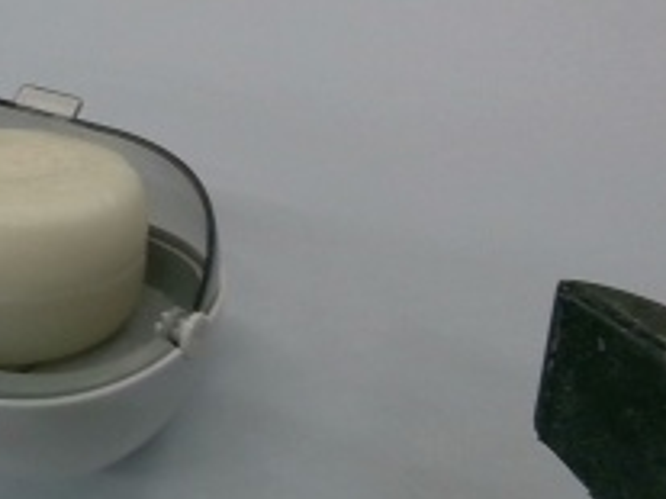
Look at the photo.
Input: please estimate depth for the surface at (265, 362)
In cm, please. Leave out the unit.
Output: 19.0
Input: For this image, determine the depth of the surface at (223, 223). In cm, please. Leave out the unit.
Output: 22.1
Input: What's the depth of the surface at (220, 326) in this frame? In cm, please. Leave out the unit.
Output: 19.6
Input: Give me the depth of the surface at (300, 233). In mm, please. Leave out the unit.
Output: 218
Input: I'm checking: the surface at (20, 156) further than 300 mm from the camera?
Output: No.
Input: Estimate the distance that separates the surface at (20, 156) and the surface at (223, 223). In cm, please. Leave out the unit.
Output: 8.3
